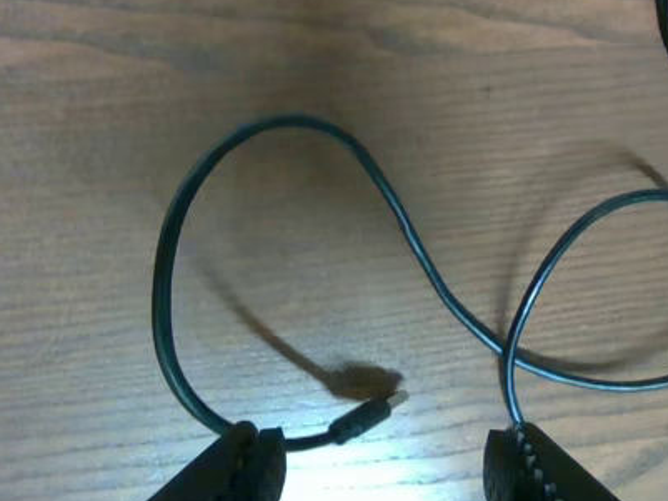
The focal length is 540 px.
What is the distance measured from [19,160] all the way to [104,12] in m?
0.065

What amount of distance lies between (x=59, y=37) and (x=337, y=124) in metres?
0.109

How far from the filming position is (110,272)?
21.2cm

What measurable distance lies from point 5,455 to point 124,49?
157mm

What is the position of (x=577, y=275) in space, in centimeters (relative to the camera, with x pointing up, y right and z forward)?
(-1.1, 10.6, 22.6)

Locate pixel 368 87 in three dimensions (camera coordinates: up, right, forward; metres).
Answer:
(0.067, 0.015, 0.224)

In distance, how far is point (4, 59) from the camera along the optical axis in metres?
0.214

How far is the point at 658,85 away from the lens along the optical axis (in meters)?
0.234

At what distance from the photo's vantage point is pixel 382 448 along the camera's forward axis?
0.215 meters

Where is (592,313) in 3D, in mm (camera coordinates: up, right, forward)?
(-28, 113, 225)

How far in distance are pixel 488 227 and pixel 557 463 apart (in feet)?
0.524

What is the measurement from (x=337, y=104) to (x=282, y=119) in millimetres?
23

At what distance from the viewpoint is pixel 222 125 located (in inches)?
8.59

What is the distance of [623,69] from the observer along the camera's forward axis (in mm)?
233

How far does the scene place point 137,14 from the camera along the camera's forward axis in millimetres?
218

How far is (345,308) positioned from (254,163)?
68mm

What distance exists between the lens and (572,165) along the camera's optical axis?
0.228 metres

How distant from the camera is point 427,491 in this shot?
0.215 meters

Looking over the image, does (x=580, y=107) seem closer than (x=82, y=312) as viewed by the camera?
No
